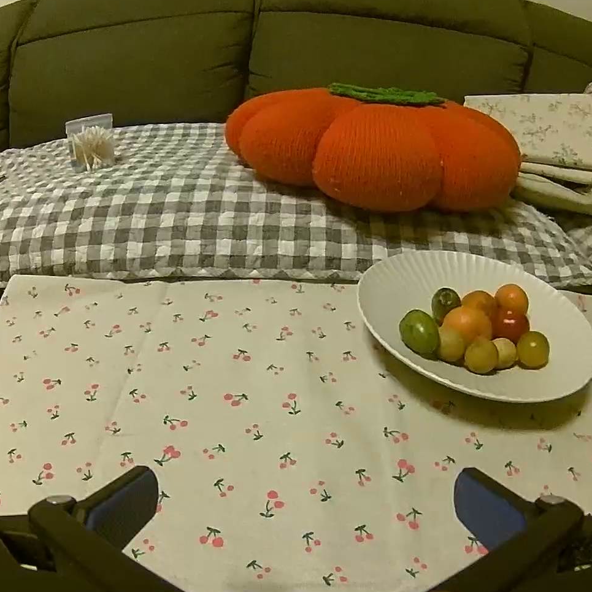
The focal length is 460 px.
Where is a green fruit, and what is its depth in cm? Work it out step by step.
Location: (419, 329)
Edge pixels: (401, 321), (438, 343)
Size in the image = √((438 - 401)² + (343 - 321)²) = 43 px
Actual size ≈ 3.3 cm
Distance from the camera = focal length × actual size / size in the image = 460 × 3.3 / 43 = 35.3 cm
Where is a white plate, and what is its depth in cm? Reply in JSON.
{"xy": [398, 284], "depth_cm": 40.8}
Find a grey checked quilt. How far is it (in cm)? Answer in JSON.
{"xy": [176, 207], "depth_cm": 44.5}
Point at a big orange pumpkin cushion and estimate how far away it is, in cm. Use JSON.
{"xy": [391, 149], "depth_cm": 40.0}
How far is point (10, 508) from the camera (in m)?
0.24
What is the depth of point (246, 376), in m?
0.34
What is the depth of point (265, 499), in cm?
26.3
